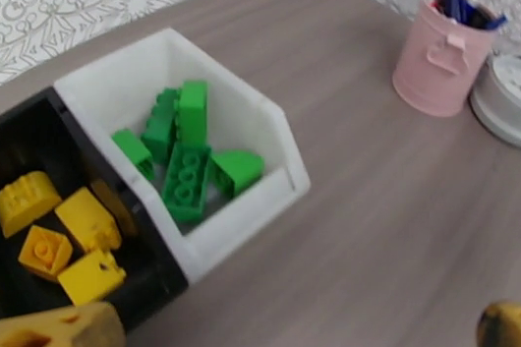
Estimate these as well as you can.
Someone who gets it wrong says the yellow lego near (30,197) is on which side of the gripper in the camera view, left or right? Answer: right
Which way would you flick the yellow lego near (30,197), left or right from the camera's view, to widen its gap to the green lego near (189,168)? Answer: left
